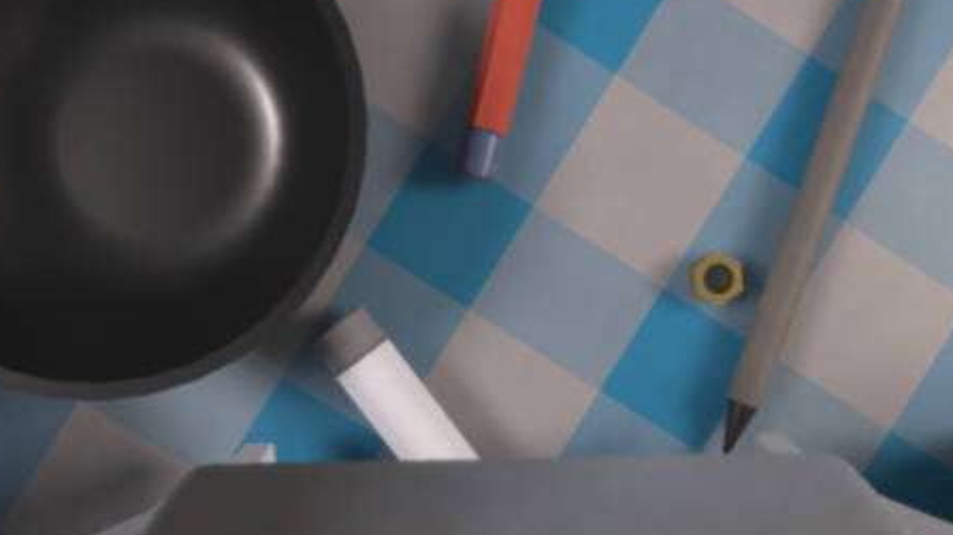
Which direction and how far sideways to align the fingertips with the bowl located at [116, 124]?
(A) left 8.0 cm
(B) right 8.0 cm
(A)
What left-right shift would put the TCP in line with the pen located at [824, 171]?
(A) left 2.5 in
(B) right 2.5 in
(B)
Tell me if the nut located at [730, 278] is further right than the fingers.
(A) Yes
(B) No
(A)
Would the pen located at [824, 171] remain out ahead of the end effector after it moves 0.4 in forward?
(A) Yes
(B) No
(A)
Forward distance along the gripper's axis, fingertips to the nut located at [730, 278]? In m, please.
0.020 m.
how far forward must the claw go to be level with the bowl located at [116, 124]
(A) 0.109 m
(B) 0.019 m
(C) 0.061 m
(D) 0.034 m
(B)
